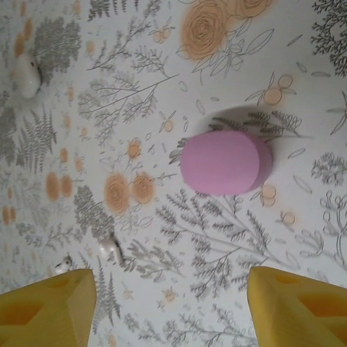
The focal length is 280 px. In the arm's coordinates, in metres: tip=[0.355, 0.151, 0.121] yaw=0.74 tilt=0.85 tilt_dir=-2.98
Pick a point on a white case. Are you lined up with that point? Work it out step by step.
White case: at (27, 74)
Spot straight below the gripper: (293, 227)
Gap right in the picture ≈ -0.342 m
Gap up in the picture ≈ 0.169 m
Picture right, in the arm's axes = (cos(yaw), sin(yaw)) = (cos(0.74), sin(0.74)) = (0.738, 0.674)
Picture up, in the arm's axes = (-sin(yaw), cos(yaw)) = (-0.674, 0.738)
Move = gap right * picture right + gap up * picture up = -0.342 * (0.738, 0.674) + 0.169 * (-0.674, 0.738) = (-0.366, -0.106) m
New position = tip + move = (0.355, 0.151) + (-0.366, -0.106) = (-0.011, 0.045) m
Length of the move = sqrt((-0.366)^2 + (-0.106)^2) = 0.381 m
Lined up (within 0.02 m)? 0.381 >= 0.02, so no
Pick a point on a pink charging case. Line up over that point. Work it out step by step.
Pink charging case: at (225, 162)
Spot straight below the gripper: (293, 227)
Gap right in the picture ≈ -0.031 m
Gap up in the picture ≈ 0.040 m
Picture right, in the arm's axes = (cos(yaw), sin(yaw)) = (cos(0.74), sin(0.74)) = (0.738, 0.674)
Picture up, in the arm's axes = (-sin(yaw), cos(yaw)) = (-0.674, 0.738)
Move = gap right * picture right + gap up * picture up = -0.031 * (0.738, 0.674) + 0.040 * (-0.674, 0.738) = (-0.050, 0.009) m
New position = tip + move = (0.355, 0.151) + (-0.050, 0.009) = (0.305, 0.160) m
Length of the move = sqrt((-0.050)^2 + 0.009^2) = 0.051 m
Already lined up (within 0.02 m)? 0.051 >= 0.02, so no
